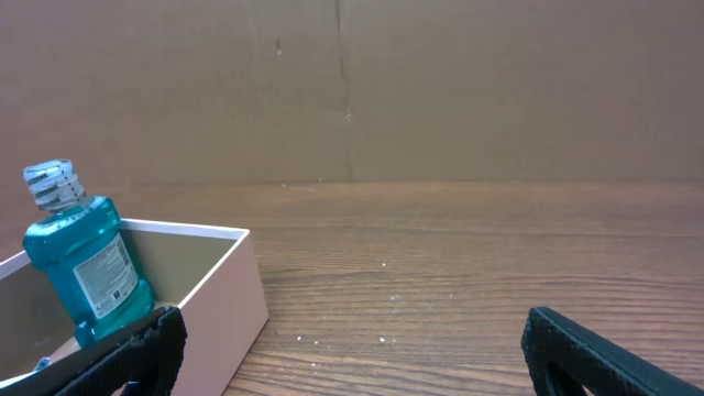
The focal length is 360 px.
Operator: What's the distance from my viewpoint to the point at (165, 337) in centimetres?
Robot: Estimated at 8.7 cm.
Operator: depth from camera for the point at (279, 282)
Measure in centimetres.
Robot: It's roughly 40.7 cm from the lens.
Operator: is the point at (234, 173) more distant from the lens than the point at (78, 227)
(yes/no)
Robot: yes
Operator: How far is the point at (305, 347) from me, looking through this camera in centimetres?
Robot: Maybe 32.2 cm.
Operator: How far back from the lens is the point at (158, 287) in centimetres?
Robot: The point at (158, 287) sits about 37.6 cm away.
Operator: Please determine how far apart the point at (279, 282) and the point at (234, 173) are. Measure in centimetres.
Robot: Best guess: 32.5 cm.
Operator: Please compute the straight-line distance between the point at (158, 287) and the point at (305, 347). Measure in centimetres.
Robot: Looks like 17.6 cm.
